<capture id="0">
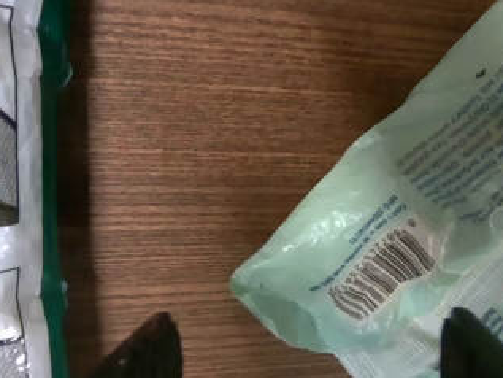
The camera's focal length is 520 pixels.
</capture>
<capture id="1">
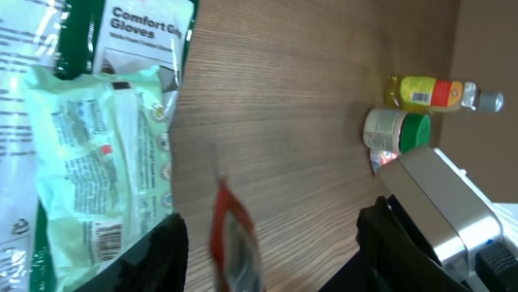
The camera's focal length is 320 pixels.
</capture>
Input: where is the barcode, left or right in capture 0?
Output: right
